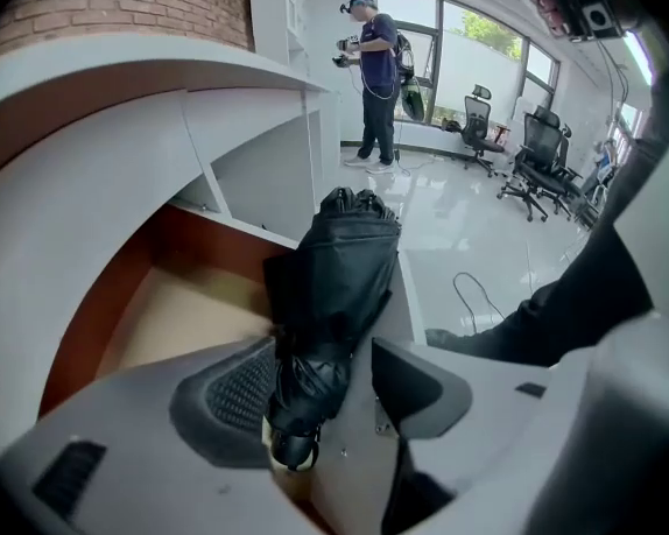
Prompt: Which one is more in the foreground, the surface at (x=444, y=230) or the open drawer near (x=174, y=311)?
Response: The open drawer near (x=174, y=311), it seems.

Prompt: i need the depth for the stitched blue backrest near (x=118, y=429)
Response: I can't spot any stitched blue backrest.

